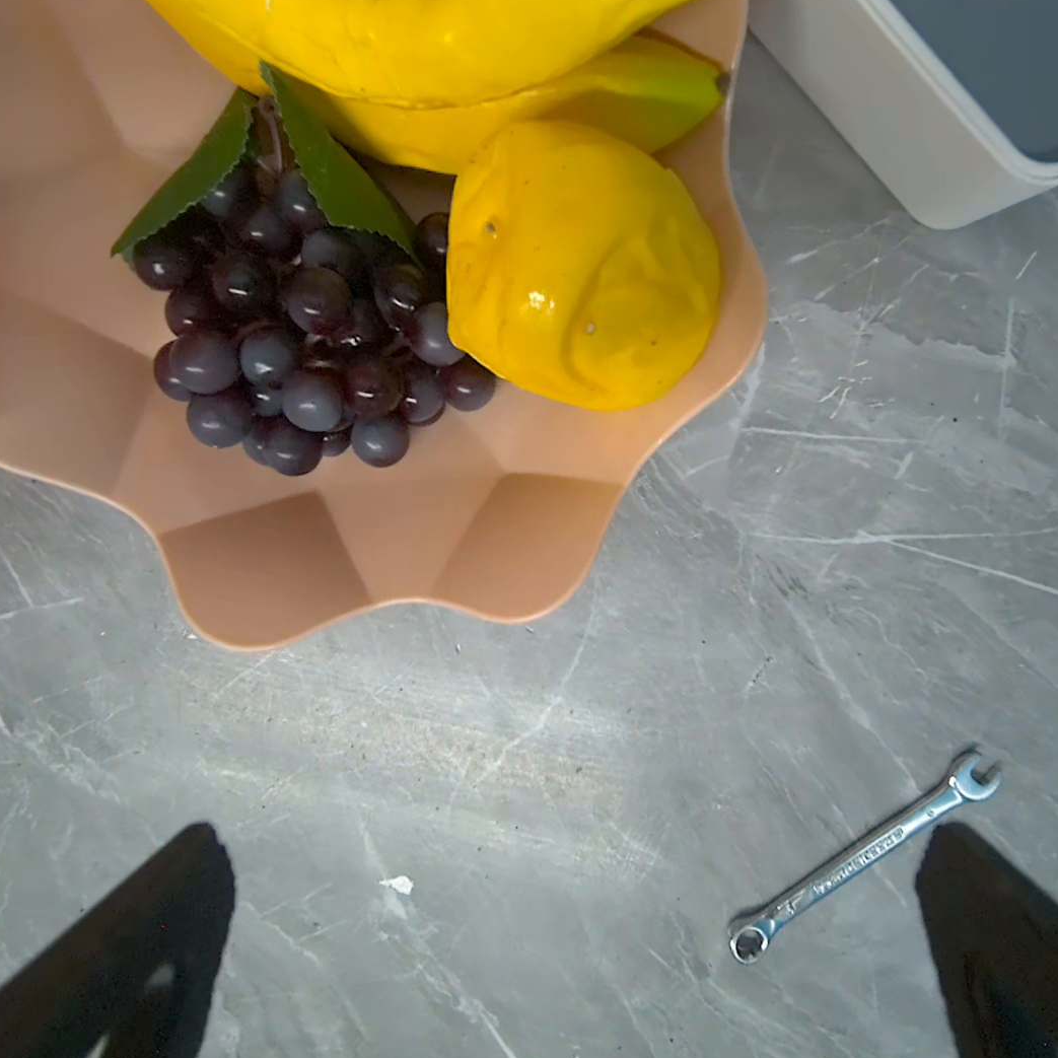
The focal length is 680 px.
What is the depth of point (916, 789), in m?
0.287
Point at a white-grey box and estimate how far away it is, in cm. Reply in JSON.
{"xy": [1001, 37], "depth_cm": 20.3}
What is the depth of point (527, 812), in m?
0.287
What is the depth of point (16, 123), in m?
0.209
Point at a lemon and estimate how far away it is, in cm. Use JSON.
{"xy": [580, 271], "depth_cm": 17.0}
